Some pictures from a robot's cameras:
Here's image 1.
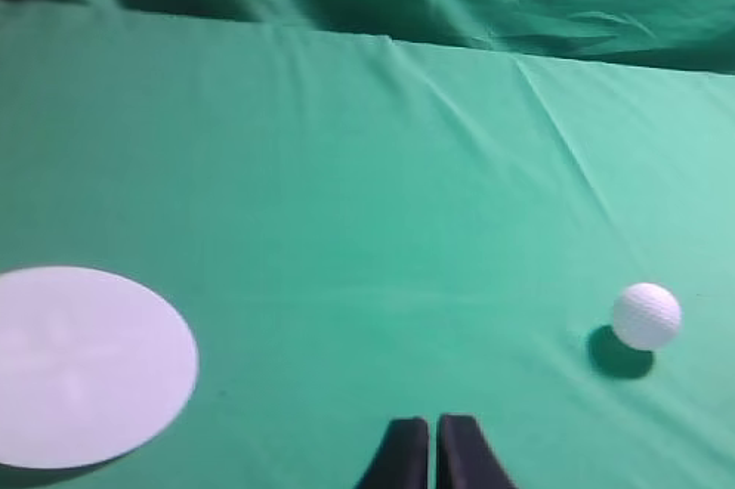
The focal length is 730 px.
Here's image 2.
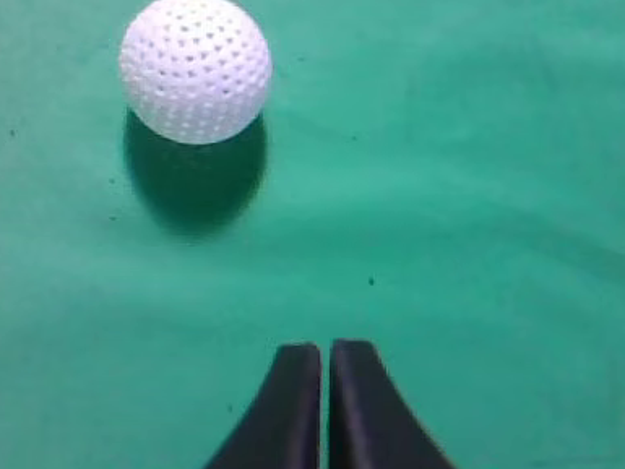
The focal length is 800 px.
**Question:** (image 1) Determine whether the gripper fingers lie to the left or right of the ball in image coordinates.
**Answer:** left

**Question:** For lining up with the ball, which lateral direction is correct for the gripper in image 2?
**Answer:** left

